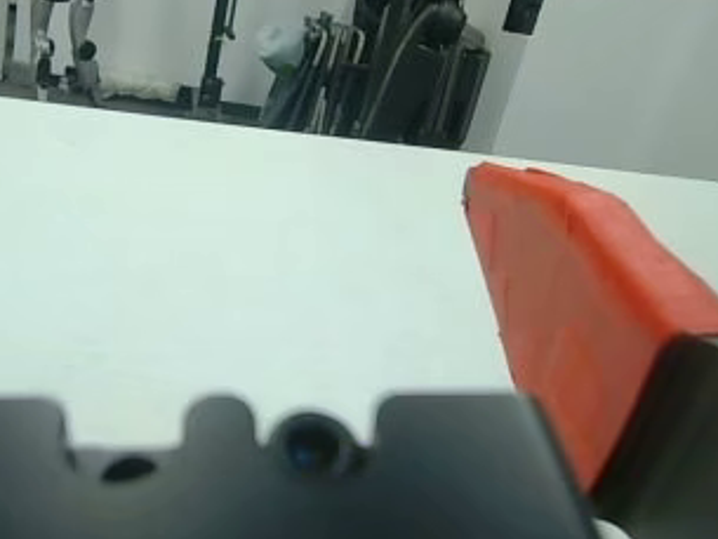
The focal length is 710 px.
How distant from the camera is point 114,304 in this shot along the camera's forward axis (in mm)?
311

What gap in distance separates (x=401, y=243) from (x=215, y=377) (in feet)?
0.751

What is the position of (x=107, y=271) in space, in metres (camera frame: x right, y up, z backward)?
(-0.125, -0.001, -0.338)

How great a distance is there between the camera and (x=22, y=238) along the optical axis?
0.346m

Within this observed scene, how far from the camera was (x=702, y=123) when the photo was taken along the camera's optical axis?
3545 millimetres

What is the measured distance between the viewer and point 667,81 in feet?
11.279

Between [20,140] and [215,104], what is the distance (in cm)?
315.0

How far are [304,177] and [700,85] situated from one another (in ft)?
11.009

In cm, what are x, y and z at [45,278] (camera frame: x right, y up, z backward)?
(-14.7, -0.5, -31.6)

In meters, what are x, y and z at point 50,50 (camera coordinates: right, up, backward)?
(-1.301, 0.937, -2.809)

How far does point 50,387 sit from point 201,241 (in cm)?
16.9

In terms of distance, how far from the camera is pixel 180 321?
12.28 inches

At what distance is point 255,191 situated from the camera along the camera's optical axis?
512 millimetres

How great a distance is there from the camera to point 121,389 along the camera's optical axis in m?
0.255

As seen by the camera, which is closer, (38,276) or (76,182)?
(38,276)

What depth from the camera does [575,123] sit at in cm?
345.1

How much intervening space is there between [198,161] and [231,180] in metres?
0.043

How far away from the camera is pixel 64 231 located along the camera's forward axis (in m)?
0.370

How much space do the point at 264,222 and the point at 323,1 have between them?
332.3cm
